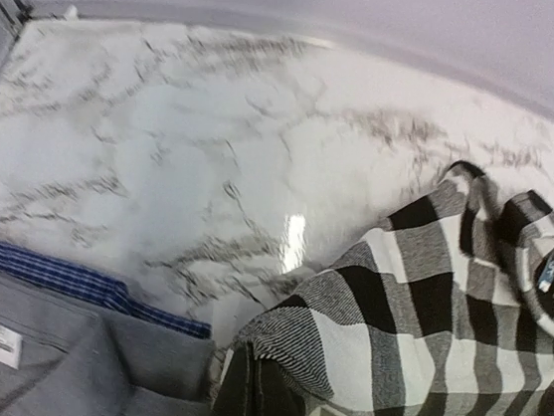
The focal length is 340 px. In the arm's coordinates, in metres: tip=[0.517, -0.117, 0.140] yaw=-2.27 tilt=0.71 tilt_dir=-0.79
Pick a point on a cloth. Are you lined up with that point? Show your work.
Cloth: at (432, 321)
Where the gripper would land if it went straight down: (241, 315)
Offset right in the image ≈ 0.127 m
Offset up in the image ≈ -0.012 m
Image right, in the arm's axes = (cos(yaw), sin(yaw)) = (cos(-2.27), sin(-2.27)) = (-0.644, -0.765)
Image up, in the arm's axes = (-sin(yaw), cos(yaw)) = (0.765, -0.644)
Move = offset right × image right + offset up × image up = 0.127 × (-0.644, -0.765) + (-0.012) × (0.765, -0.644) = (-0.091, -0.089) m
Goal = tip + move = (0.517, -0.117) + (-0.091, -0.089) = (0.426, -0.206) m
Distance to move = √((-0.091)² + (-0.089)²) = 0.127 m
Lined up (within 0.02 m)? 0.127 ≥ 0.02, so no
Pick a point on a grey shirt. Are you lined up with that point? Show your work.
Grey shirt: at (90, 361)
Where the gripper would land if it went straight down: (241, 315)
Offset right in the image ≈ -0.086 m
Offset up in the image ≈ -0.024 m
Image right, in the arm's axes = (cos(yaw), sin(yaw)) = (cos(-2.27), sin(-2.27)) = (-0.644, -0.765)
Image up, in the arm's axes = (-sin(yaw), cos(yaw)) = (0.765, -0.644)
Move = offset right × image right + offset up × image up = -0.086 × (-0.644, -0.765) + (-0.024) × (0.765, -0.644) = (0.037, 0.081) m
Goal = tip + move = (0.517, -0.117) + (0.037, 0.081) = (0.554, -0.036) m
Distance to move = √(0.037² + 0.081²) = 0.089 m
Lined up (within 0.02 m)? 0.089 ≥ 0.02, so no
